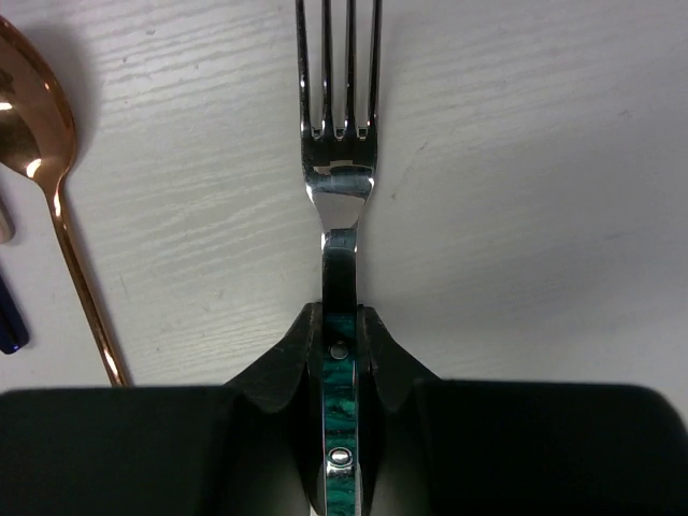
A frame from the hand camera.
| point-to-point distance the silver fork at (x=339, y=161)–the copper spoon at (x=43, y=141) | 0.09 m |
| point-to-point distance point (x=535, y=432)–point (x=679, y=325) | 0.16 m |
| point-to-point distance point (x=295, y=497)–point (x=630, y=257) | 0.13 m |
| point-to-point distance point (x=60, y=52)–point (x=268, y=380) | 0.12 m |
| point (x=535, y=432) depth | 0.03 m |
| the silver fork at (x=339, y=161) camera distance | 0.13 m |
| sensor-to-copper spoon at (x=43, y=141) distance | 0.13 m |
| point (x=607, y=259) camera range | 0.14 m |
